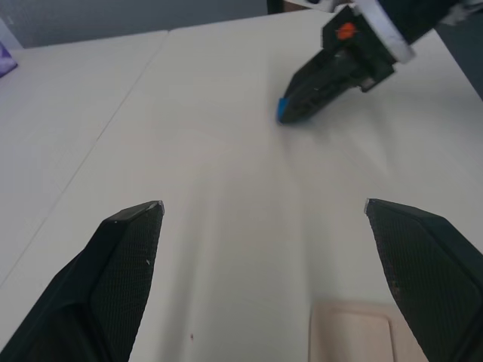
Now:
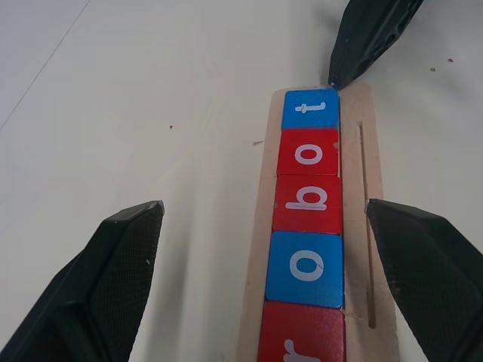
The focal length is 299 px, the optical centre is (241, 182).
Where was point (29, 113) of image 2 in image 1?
[49, 246]
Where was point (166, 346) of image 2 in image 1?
out of view
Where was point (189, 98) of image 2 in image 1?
[224, 264]
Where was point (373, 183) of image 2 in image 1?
out of view
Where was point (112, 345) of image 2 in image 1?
on the gripper
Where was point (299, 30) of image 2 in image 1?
[339, 194]
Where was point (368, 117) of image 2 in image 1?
hidden
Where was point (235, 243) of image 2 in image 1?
out of view
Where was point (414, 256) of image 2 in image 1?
on the gripper
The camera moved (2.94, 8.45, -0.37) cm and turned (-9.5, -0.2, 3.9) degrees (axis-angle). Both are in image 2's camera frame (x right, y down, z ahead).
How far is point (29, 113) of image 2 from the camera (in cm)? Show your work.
Match in image 1: (49, 246)
Lens distortion: too large to triangulate
Depth ≈ 25.8 cm
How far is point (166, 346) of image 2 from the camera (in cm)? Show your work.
Match in image 1: out of view, so can't triangulate
Depth ≈ 13.3 cm
